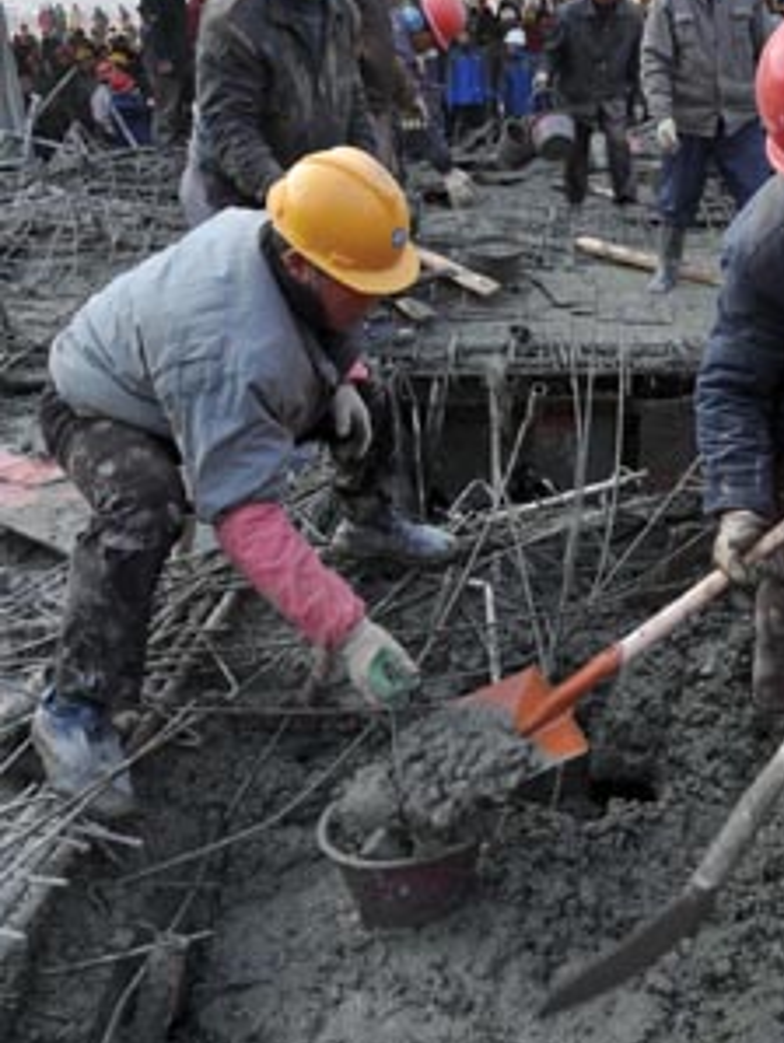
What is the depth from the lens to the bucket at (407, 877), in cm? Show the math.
Edges: (315, 836), (475, 879)
Physical span across the view ≈ 37.4 cm
Apparent span = √((475 − 315)² + (879 − 836)²) = 166 px
Focal length ≈ 1250 px
Distance from the camera = focal length × physical span ÷ apparent span = 1250 × 37.4 ÷ 166 = 281.6 cm
